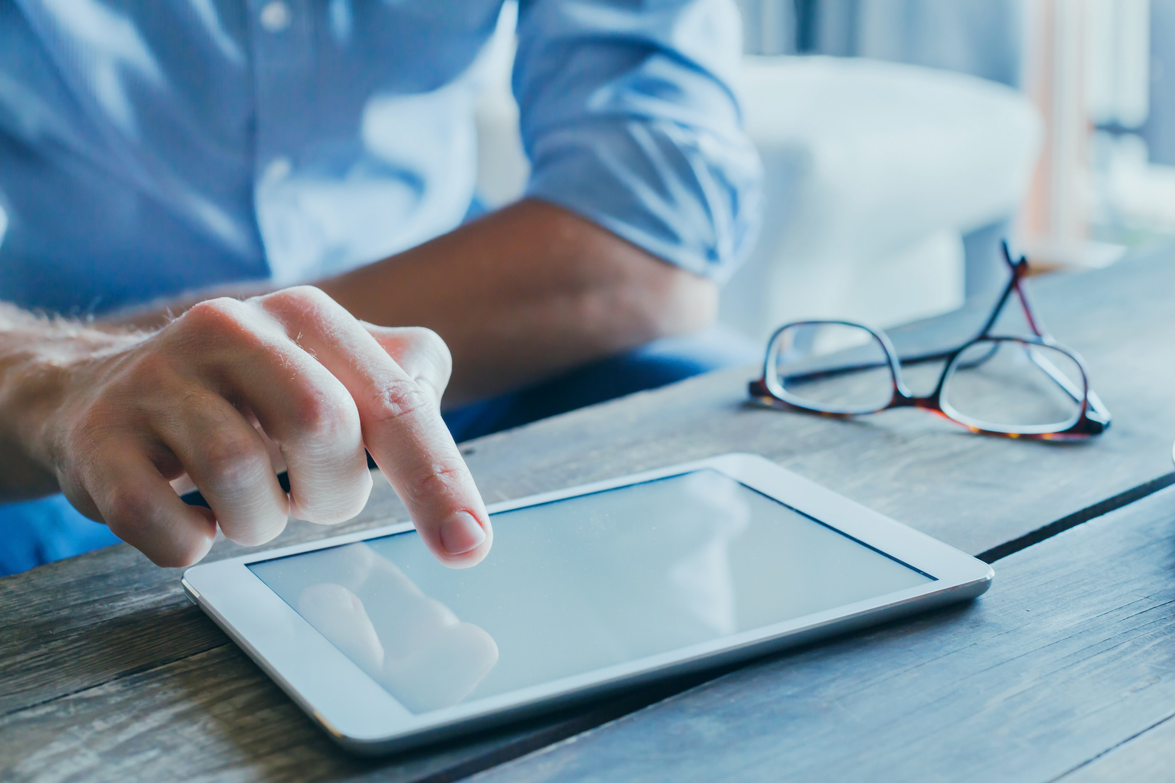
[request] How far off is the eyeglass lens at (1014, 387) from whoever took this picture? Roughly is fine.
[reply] It's 57 cm away.
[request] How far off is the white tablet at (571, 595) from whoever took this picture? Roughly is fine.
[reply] It's 41 cm away.
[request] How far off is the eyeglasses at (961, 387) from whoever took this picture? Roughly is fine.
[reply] It's 57 cm away.
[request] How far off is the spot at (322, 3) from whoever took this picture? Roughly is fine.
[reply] It's 66 cm away.
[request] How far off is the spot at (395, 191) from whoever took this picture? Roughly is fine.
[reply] It's 76 cm away.
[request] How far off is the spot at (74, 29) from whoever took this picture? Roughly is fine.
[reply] It's 64 cm away.
